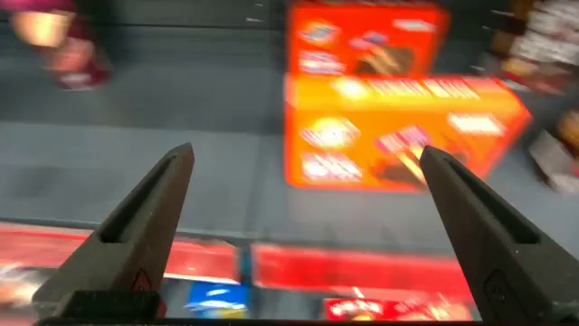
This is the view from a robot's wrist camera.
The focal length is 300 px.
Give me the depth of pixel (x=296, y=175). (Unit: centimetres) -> It's about 28.0 centimetres away.
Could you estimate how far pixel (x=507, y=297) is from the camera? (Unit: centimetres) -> Looks like 7.4 centimetres.
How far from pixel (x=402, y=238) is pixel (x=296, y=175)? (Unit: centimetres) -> About 10.8 centimetres, straight-line.
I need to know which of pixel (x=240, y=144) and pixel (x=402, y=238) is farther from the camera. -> Pixel (x=240, y=144) is the farther one.
